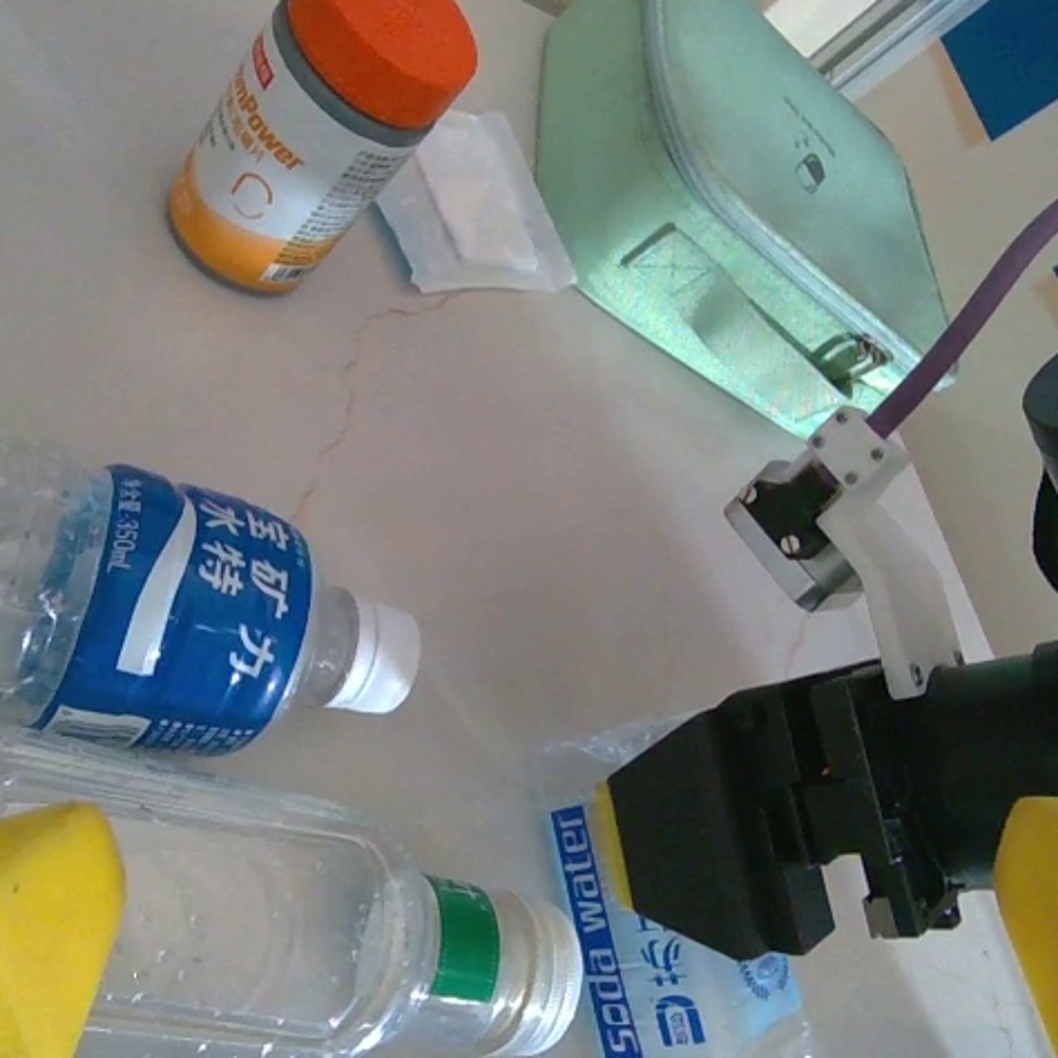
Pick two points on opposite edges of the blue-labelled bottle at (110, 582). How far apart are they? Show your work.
Actual size ≈ 5.8 cm
Edge pixels: (75, 735), (136, 470)
Size in the image = √((136 − 75)² + (735 − 470)²) = 272 px
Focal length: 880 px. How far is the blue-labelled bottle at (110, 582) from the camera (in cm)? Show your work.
Depth = focal length × actual size ÷ size in the image = 880 × 5.8 ÷ 272 = 18.8 cm
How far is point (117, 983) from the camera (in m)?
0.157
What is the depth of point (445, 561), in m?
0.318
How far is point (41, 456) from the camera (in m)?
0.235
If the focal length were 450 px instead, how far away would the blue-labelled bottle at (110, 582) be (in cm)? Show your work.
Depth = focal length × actual size ÷ size in the image = 450 × 5.8 ÷ 272 = 9.6 cm
